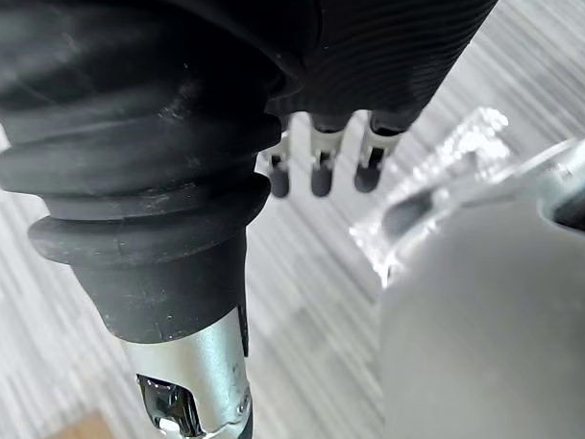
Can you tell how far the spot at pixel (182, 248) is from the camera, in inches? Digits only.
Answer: 2.2
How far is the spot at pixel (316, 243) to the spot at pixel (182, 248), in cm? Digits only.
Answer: 54.9
